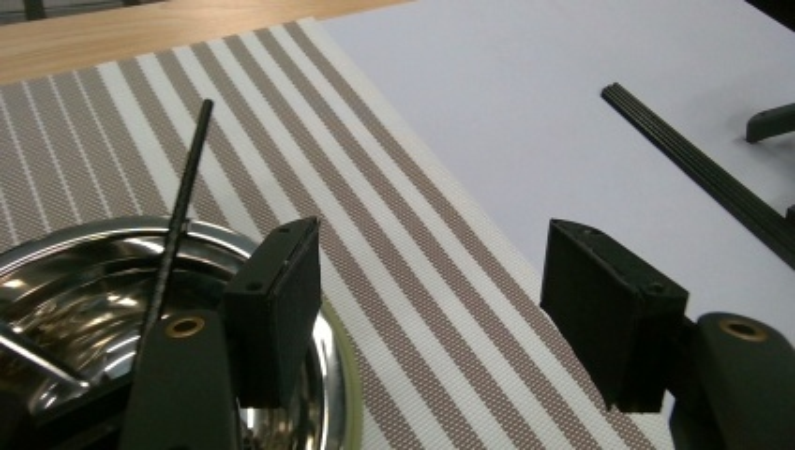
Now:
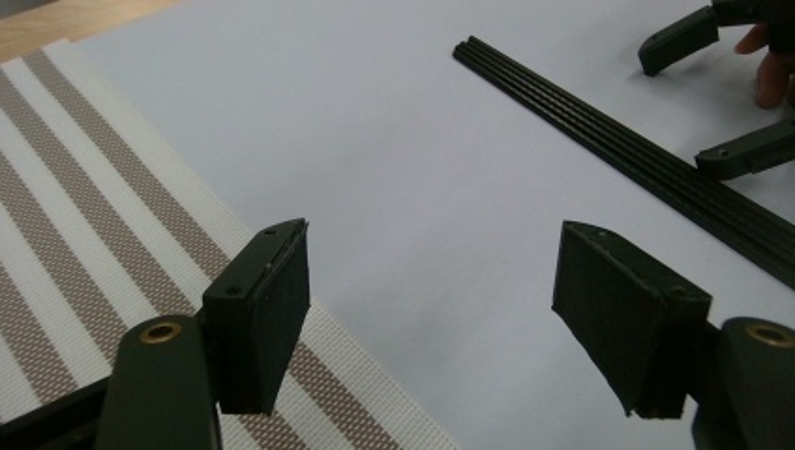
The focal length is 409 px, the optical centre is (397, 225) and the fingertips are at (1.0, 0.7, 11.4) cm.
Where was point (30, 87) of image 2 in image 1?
[291, 48]
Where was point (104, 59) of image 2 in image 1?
[341, 37]
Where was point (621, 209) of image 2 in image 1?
[719, 239]
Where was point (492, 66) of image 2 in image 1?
[630, 108]
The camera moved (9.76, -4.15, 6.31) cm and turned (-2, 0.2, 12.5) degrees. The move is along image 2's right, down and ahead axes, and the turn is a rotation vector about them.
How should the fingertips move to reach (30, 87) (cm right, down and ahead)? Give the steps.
Same point in image 1: (291, 48)
Lens distortion: small
Without the rotation = (291, 48) rotated by (2, -0.2, -12.5) degrees = (250, 59)
Shift in x = 250 − 30 = 220 px
Pixels from centre = 250 − 397 = -147 px
Depth = (focal length × move right − pixels from centre × move ahead) / shift = (409 × 9.76 − (-147) × 6.31) / 220 = (3991.84 − (-927.57)) / 220 = 4919.41 / 220 = 22.4 cm
Right of the camera ≈ -20.3 cm
Down from the camera ≈ -7.7 cm
From the fingertips = (right, down, depth) − fingertips = (-20.3, -7.7, 22.4) − (1.0, 0.7, 11.4) = (-21.3, -8.4, 11.0) cm
Would the fingertips close on that exact spot? no
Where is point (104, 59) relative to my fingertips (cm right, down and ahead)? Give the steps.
Same point in image 1: (341, 37)
Lens distortion: small
Without the rotation = (341, 37) rotated by (2, -0.2, -12.5) degrees = (297, 37)
Shift in x = 297 − 104 = 193 px
Pixels from centre = 297 − 397 = -100 px
Depth = (focal length × move right − pixels from centre × move ahead) / shift = (409 × 9.76 − (-100) × 6.31) / 193 = (3991.84 − (-631)) / 193 = 4622.84 / 193 = 24.0 cm
Right of the camera ≈ -17.5 cm
Down from the camera ≈ -9.8 cm
From the fingertips = (right, down, depth) − fingertips = (-17.5, -9.8, 24.0) − (1.0, 0.7, 11.4) = (-18.5, -10.5, 12.6) cm
Would the fingertips close on that exact spot? no
